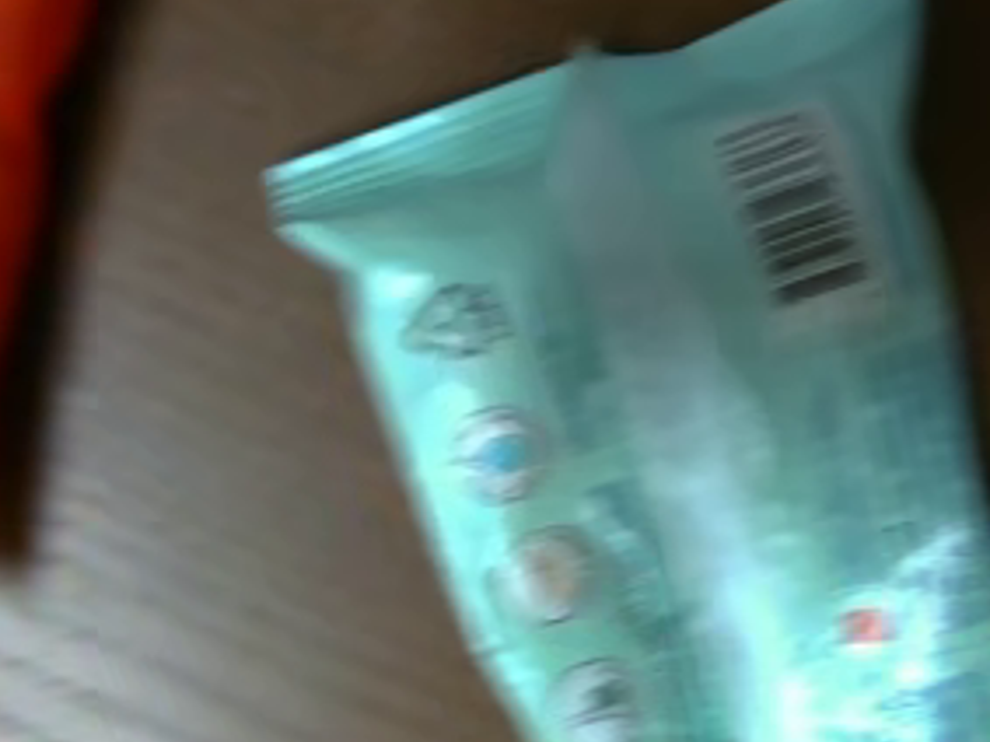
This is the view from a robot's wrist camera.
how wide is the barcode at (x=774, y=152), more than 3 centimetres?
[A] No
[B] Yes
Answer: [A]
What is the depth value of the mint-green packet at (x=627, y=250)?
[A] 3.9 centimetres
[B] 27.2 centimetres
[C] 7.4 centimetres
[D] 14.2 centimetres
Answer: [D]
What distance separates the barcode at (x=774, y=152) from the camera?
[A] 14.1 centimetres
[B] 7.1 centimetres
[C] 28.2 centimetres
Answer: [A]
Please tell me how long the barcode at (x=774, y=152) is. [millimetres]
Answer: 23 millimetres
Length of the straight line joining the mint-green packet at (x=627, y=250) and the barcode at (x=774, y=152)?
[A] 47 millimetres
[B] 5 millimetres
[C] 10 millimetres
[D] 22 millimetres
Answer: [D]
